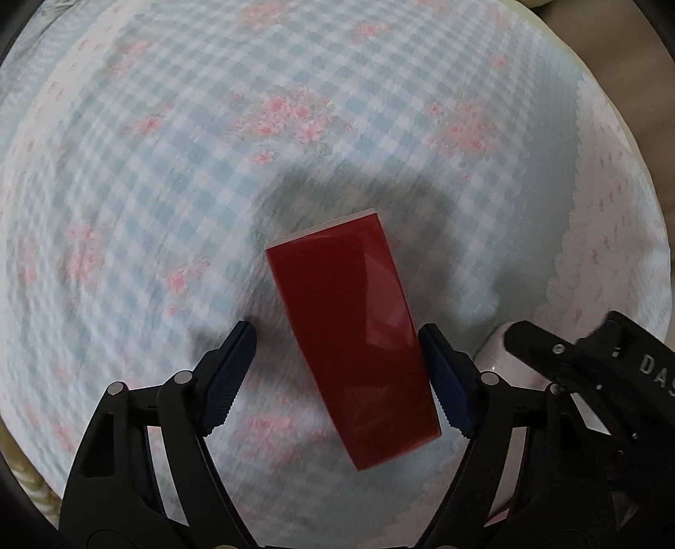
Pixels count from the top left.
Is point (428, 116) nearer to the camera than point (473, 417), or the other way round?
point (473, 417)

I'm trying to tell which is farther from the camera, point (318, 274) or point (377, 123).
point (377, 123)

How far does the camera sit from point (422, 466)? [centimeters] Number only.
11.7

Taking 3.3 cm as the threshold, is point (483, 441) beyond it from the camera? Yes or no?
yes

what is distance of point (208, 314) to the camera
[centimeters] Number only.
10.2

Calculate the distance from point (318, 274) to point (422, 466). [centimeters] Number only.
13.9

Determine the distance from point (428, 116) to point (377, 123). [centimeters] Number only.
3.0

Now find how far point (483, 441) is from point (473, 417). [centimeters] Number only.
1.2

